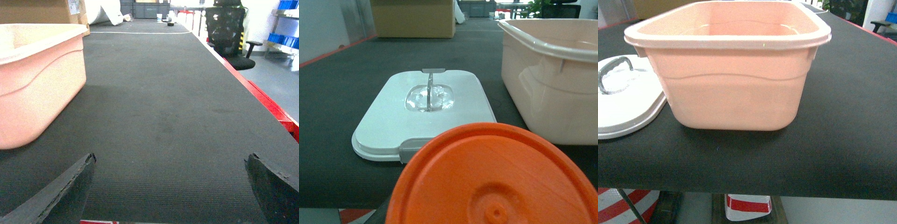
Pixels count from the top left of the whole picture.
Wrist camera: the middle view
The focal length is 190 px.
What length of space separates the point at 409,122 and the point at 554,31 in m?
0.407

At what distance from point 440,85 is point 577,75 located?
12.11 inches

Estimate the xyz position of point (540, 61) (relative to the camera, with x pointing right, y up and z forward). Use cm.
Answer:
(10.5, 6.7, 22.5)

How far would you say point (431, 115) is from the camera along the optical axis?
345 millimetres

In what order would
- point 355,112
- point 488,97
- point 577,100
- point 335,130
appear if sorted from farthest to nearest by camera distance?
point 488,97, point 355,112, point 335,130, point 577,100

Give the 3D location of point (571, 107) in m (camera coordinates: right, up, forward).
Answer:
(0.144, 0.012, 0.228)

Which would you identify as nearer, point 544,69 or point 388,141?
point 544,69

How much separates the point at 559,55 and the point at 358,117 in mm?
342

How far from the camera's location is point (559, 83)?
8.59 inches

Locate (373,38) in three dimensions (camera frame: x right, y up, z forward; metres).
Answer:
(-0.482, 0.479, 1.145)

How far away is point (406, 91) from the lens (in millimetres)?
432

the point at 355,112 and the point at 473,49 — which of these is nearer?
the point at 355,112

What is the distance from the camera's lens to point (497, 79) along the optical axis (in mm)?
528

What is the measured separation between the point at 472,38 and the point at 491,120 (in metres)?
0.917

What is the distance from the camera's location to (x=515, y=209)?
6.8 centimetres

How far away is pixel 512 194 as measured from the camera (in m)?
0.070

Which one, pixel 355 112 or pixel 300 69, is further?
pixel 300 69

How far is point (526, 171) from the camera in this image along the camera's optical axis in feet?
0.244

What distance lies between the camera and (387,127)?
0.310 metres

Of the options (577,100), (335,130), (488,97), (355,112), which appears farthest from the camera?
(488,97)

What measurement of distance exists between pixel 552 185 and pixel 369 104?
40.7 cm

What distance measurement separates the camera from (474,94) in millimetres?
414

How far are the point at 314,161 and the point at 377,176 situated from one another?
9.8 centimetres
